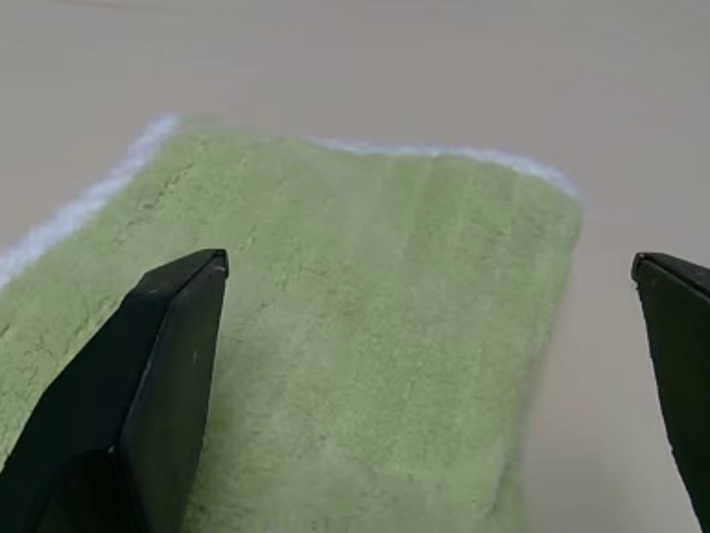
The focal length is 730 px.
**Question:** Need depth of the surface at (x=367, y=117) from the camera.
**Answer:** 13 inches.

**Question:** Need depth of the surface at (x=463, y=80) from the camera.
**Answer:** 14 inches.

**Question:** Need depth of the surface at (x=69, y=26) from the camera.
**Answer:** 15 inches.

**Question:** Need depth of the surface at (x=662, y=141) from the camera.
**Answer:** 13 inches.

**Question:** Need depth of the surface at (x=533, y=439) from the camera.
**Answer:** 8 inches.

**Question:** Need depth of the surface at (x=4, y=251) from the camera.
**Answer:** 10 inches.

